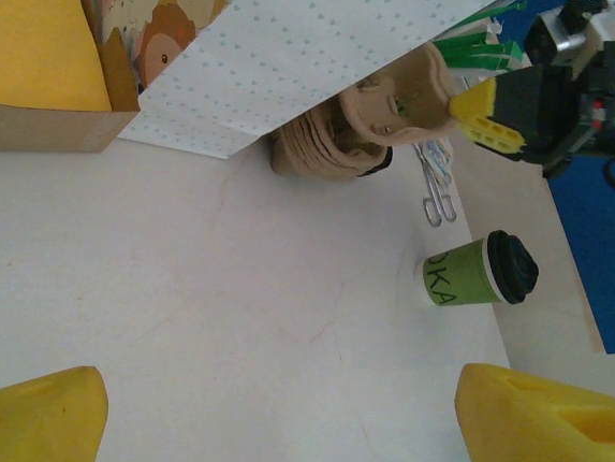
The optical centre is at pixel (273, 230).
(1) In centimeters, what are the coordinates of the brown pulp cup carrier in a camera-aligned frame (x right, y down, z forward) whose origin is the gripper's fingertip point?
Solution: (6.8, -11.1, 23.7)
